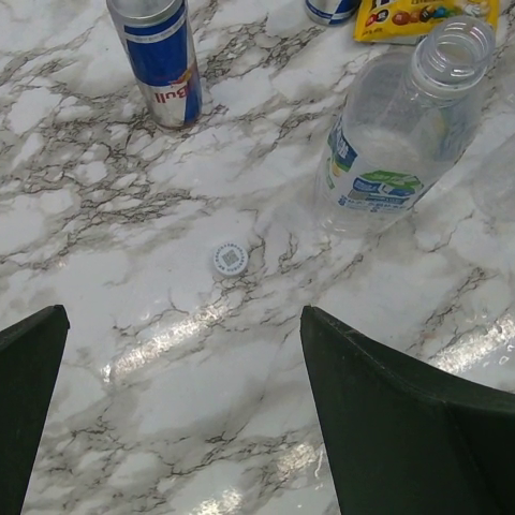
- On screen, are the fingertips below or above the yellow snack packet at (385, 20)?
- Below.
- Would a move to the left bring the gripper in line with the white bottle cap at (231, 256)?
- Nope.
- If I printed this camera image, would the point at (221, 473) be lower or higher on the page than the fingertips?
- Lower.
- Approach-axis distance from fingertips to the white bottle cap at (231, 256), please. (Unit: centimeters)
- 15.4 cm.
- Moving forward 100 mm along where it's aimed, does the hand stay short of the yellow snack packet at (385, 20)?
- Yep.
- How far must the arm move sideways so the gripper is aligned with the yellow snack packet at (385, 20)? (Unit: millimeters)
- 172 mm to the right.
